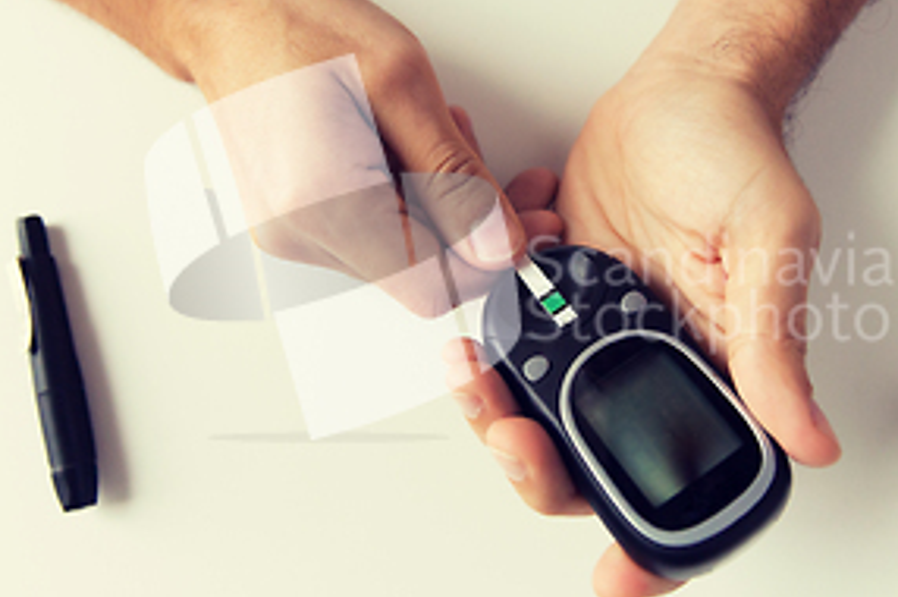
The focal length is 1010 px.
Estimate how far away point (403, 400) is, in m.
0.346
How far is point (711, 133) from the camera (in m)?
0.337
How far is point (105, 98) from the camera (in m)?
0.369
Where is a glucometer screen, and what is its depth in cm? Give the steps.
Position in the image: (654, 416)
Endpoints: (598, 356), (704, 472)
Size in the image = √((704 − 598)² + (472 − 356)²) = 157 px
Actual size ≈ 4.7 cm
Depth = focal length × actual size ÷ size in the image = 1010 × 4.7 ÷ 157 = 30.2 cm
